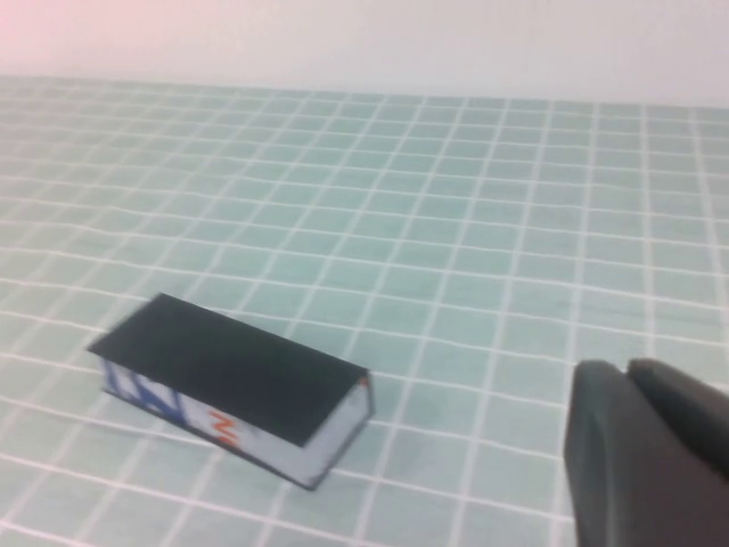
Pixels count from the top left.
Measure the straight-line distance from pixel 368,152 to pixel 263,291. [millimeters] The distance separating pixel 368,152 and pixel 263,291 is roughly 243 mm.
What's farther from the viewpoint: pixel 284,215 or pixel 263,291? Of pixel 284,215 and pixel 263,291, the one sitting further away is pixel 284,215.
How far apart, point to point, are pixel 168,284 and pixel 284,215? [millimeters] From pixel 168,284 to pixel 284,215 it is 126 mm.
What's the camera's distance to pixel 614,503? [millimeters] Along the camera's viewing axis, pixel 614,503 is 77 mm out.
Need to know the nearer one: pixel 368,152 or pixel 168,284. Of pixel 168,284 and pixel 368,152, the one nearer the lens is pixel 168,284.
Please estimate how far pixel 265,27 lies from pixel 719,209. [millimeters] The straight-line distance between pixel 265,27 and pixel 719,209 is 538 mm.
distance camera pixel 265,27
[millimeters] The depth of pixel 265,27 is 825 mm.
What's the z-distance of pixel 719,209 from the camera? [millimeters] Pixel 719,209 lies at roughly 569 mm from the camera.
